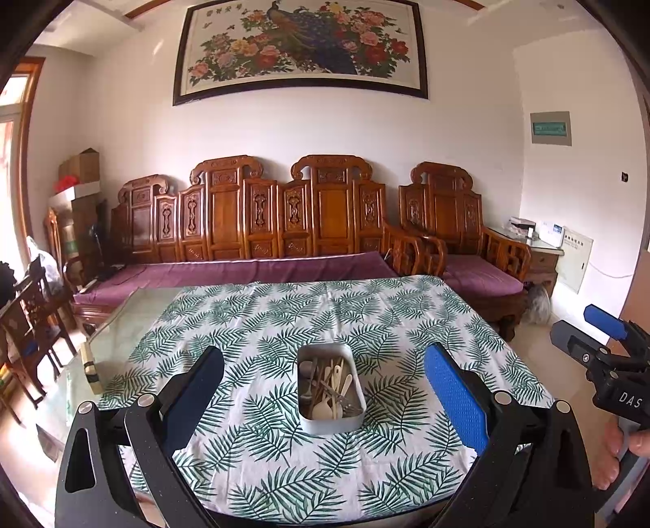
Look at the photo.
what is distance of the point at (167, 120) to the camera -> About 127.7 cm.
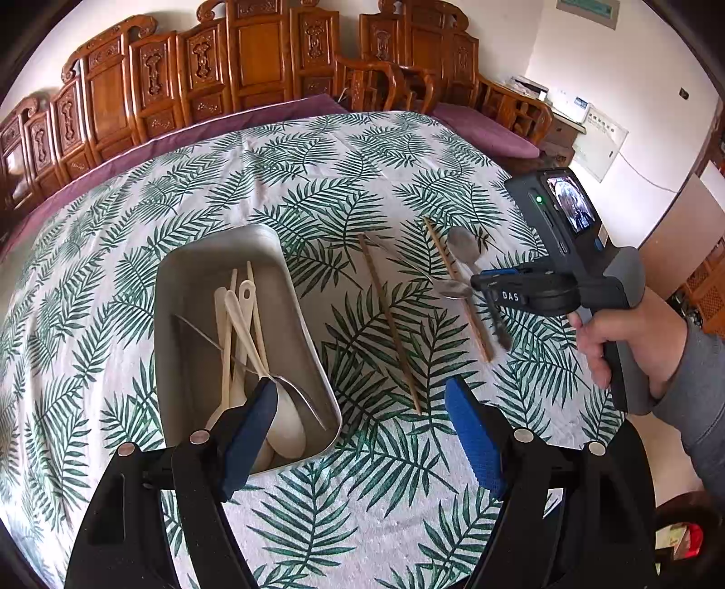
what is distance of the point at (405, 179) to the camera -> About 40.8 cm.
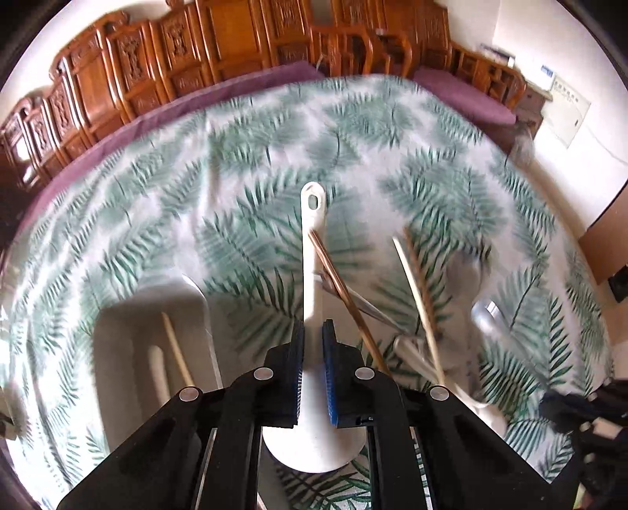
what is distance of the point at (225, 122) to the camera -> About 35.5 cm.
